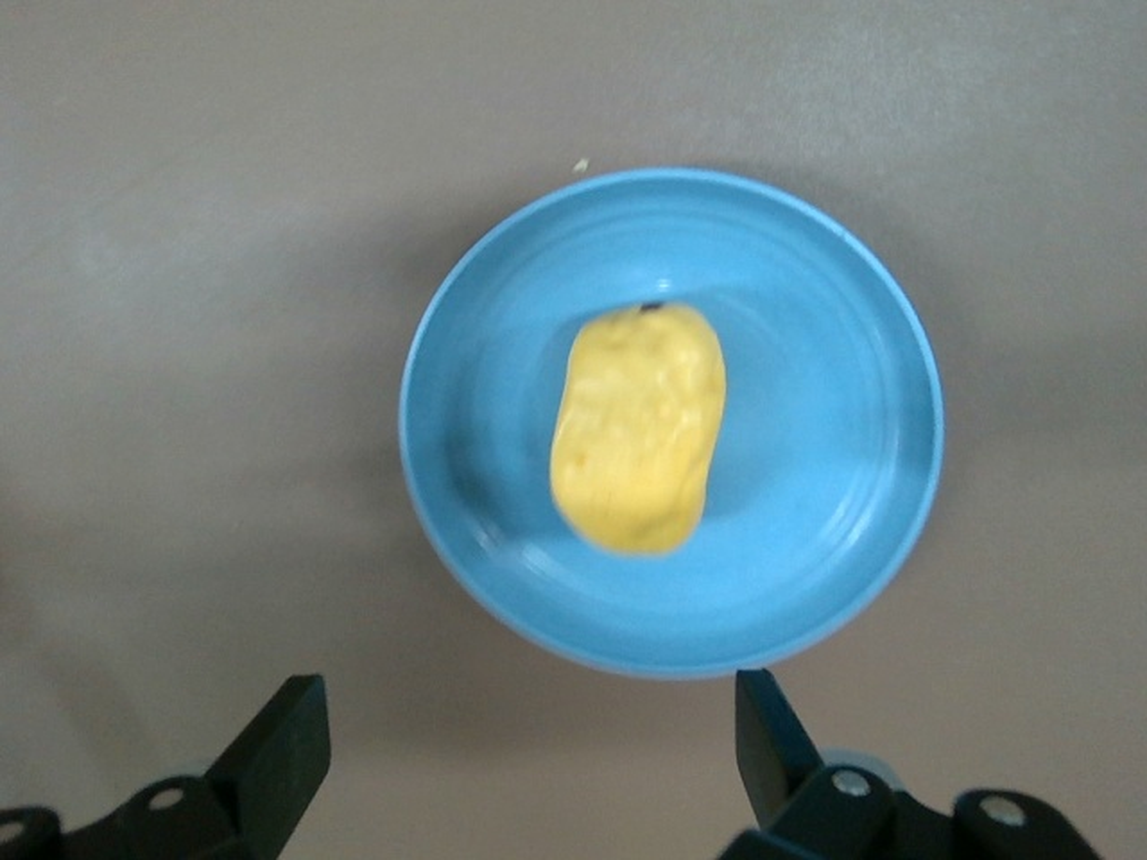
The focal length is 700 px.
The real-world width of the light-blue plate is close to 194 mm.
